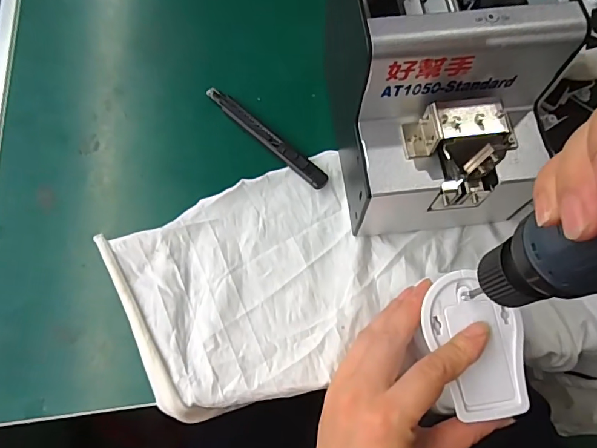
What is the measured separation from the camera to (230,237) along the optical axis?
0.348m

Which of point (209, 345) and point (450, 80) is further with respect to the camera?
point (209, 345)

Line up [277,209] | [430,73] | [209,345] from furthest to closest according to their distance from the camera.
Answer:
[277,209], [209,345], [430,73]

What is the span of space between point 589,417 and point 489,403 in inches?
24.37

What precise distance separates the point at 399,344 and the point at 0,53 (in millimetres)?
446

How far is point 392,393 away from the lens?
249 millimetres

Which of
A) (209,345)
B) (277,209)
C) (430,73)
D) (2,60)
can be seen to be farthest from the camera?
(2,60)

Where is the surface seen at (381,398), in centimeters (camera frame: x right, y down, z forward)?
(4.7, 10.0, 24.8)

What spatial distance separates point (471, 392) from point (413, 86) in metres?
0.190

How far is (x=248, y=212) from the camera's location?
35.5 centimetres

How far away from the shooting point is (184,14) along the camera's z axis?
1808 millimetres

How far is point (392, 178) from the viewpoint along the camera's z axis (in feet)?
1.137

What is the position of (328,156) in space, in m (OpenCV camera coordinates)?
(0.026, -0.058, 0.374)

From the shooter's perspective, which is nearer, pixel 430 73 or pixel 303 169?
pixel 430 73

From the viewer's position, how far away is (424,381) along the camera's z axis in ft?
0.809

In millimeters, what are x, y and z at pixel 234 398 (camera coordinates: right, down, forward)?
(-46, 123, 308)

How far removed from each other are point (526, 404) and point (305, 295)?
159 millimetres

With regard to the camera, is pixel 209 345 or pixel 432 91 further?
pixel 209 345

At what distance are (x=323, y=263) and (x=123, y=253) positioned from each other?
0.156m

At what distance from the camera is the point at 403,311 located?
0.285 metres

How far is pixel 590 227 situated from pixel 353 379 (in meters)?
0.175

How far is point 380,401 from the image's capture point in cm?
24.7

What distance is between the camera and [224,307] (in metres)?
0.326
